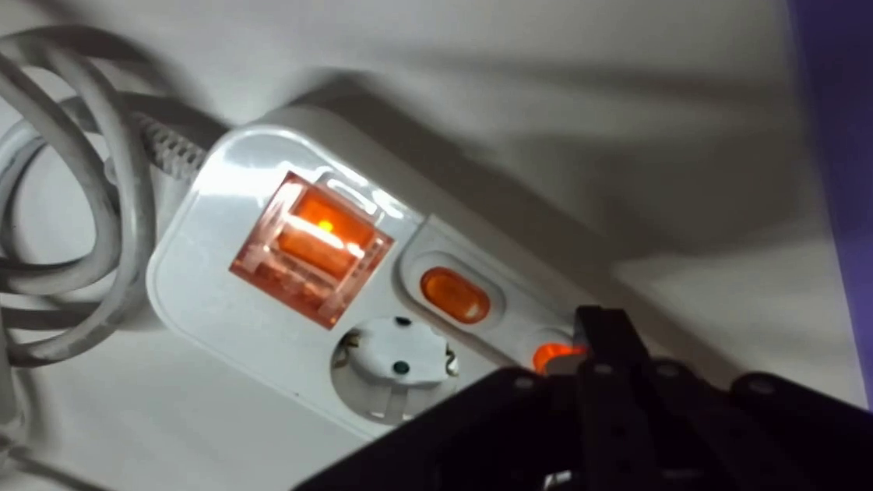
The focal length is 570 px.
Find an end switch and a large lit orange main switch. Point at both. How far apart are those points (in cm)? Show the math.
End switch: pixel (455, 295), depth ≈ 16.7 cm
Large lit orange main switch: pixel (311, 248), depth ≈ 15.9 cm
Difference in the image plane ≈ 4.2 cm
Depth difference = 16.7 - 15.9 = 0.8 cm
Straight-line distance = √(difference in the image plane² + depth difference²) = √(4.2² + 0.8²) = 4.3 cm
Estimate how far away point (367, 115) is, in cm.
18.3
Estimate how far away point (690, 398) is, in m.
0.12
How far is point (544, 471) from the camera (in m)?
0.12
